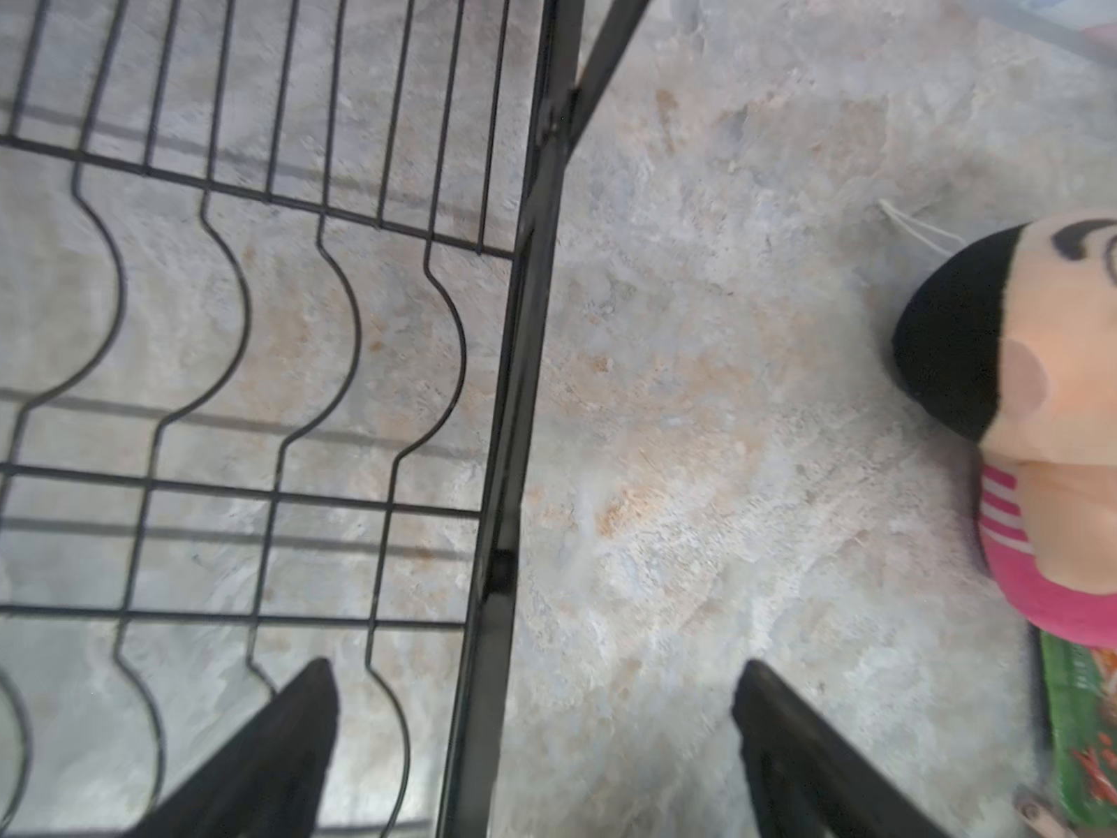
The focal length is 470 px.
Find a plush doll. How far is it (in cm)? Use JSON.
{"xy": [1067, 341], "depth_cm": 17.1}
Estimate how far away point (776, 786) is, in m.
0.082
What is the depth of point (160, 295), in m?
0.160
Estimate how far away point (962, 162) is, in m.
0.277
